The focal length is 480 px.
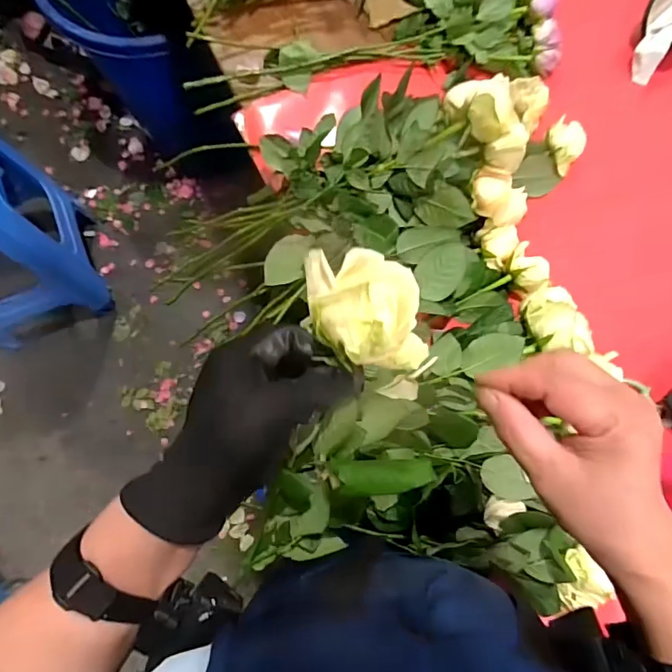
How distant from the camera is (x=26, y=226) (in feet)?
3.900

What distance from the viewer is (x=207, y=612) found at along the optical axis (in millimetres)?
269

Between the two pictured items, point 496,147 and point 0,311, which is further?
point 0,311

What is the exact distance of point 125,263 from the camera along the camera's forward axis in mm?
1579

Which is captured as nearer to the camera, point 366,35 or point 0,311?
point 366,35

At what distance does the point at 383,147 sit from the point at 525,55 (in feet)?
1.005

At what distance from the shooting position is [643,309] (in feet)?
2.217

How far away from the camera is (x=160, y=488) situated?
0.268m

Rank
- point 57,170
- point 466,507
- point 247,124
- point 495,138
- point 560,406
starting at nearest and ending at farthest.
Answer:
point 560,406
point 466,507
point 495,138
point 247,124
point 57,170

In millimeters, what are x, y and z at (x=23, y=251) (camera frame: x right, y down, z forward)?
(-730, -183, 1196)

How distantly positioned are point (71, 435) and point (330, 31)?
1238 mm

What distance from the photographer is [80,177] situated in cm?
167.4

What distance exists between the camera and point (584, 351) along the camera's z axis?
1.623ft

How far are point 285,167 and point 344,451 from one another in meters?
0.444

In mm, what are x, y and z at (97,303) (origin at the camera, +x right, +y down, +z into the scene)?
(-685, -78, 1438)

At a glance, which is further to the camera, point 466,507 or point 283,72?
point 283,72

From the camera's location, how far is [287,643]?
0.669 ft

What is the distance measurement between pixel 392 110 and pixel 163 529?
1.800 ft

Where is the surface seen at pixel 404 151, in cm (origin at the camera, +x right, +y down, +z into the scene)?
(8.1, -20.5, 58.4)

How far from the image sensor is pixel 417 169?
22.65 inches

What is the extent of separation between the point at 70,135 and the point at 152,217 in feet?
1.349

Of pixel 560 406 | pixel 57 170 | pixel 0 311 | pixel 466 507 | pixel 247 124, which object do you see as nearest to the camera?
pixel 560 406

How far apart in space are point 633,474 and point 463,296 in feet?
1.356
